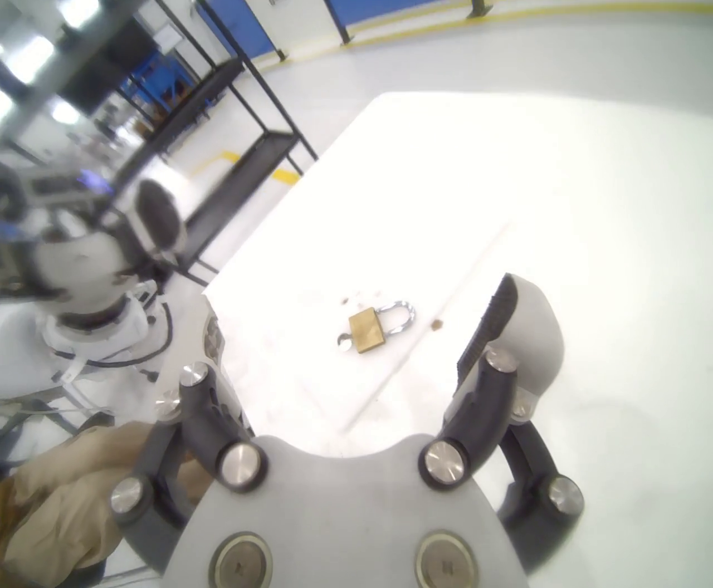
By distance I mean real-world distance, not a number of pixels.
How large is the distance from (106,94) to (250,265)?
4.24 metres

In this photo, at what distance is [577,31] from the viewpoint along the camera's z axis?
3.848 feet

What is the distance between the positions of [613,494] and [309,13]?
3784 mm

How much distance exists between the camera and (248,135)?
8.588 feet

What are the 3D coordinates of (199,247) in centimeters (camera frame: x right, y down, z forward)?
(-61.4, -14.3, 106.7)

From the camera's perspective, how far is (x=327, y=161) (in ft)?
1.77

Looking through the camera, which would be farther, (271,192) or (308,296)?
(271,192)

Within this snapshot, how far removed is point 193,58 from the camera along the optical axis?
3.37 m

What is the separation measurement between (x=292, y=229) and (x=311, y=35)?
3492mm

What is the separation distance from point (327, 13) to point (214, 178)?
194.2 centimetres

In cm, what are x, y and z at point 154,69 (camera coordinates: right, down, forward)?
(-248.1, -268.3, 314.0)

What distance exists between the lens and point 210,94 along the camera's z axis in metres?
0.92

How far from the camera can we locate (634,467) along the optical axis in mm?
165

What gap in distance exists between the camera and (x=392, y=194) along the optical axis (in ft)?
1.33

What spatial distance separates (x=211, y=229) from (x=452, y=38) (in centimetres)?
197.8

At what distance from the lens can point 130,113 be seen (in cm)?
314.4

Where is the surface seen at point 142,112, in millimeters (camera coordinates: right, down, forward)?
(-2646, -2158, 3211)

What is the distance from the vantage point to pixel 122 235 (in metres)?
0.22

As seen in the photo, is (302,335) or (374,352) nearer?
(374,352)

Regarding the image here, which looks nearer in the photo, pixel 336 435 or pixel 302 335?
pixel 336 435

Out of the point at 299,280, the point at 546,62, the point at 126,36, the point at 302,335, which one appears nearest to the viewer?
the point at 302,335

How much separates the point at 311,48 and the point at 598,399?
4.07 m

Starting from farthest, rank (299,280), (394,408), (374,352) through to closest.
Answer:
(299,280) > (374,352) > (394,408)
